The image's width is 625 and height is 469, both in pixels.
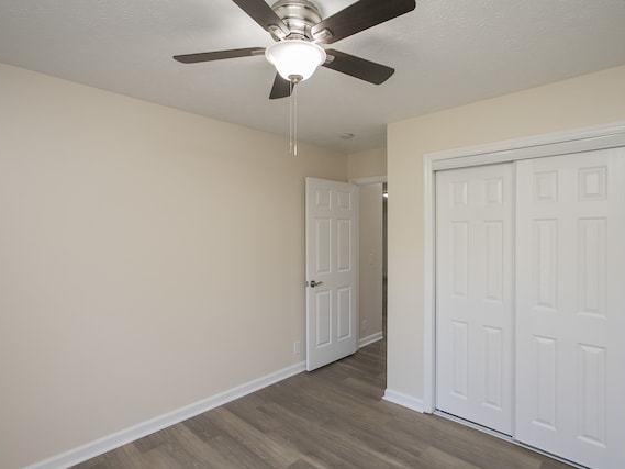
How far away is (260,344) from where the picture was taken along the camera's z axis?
3.40m

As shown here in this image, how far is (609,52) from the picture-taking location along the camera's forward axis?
1857 millimetres

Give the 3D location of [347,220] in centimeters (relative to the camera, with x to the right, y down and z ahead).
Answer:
(42, -17, 408)

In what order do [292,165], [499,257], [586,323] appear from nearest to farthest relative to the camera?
[586,323] → [499,257] → [292,165]

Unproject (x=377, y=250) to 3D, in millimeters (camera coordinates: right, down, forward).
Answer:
(907, 229, 4819)

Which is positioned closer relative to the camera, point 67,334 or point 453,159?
point 67,334

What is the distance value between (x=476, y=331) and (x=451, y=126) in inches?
64.1

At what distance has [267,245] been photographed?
347cm

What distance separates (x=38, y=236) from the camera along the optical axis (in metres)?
2.17

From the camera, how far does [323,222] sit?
381cm

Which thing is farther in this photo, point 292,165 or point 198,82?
point 292,165

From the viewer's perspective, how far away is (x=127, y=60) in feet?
6.56

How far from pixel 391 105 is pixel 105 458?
3222 mm

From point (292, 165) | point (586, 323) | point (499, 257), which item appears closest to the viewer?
point (586, 323)

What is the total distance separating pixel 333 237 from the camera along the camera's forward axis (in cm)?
392

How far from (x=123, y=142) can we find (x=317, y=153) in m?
2.06

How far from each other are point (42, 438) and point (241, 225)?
2.00m

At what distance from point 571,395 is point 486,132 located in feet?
6.21

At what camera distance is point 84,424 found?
234cm

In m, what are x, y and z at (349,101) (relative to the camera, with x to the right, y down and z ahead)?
(0.28, -1.00, 2.59)

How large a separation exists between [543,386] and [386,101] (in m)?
2.30

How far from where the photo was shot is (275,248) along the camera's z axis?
11.6ft
